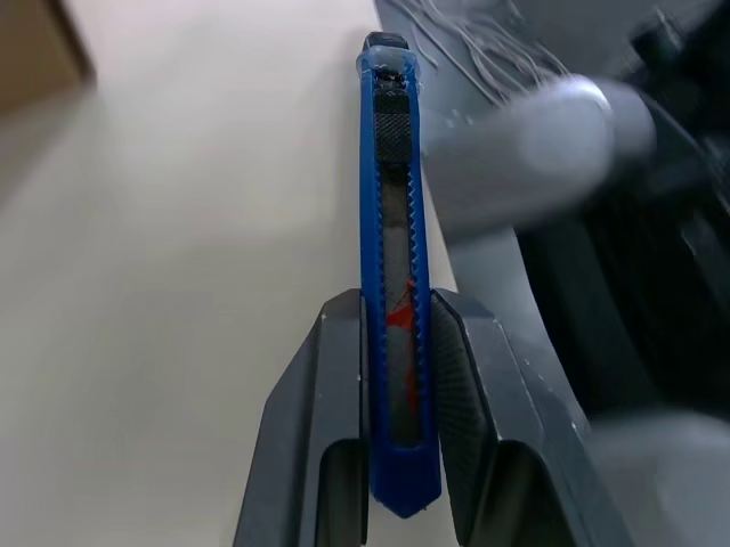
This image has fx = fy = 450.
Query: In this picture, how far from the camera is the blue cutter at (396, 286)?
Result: The depth is 9.5 cm.
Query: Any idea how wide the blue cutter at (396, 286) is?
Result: My estimate is 1.5 cm.
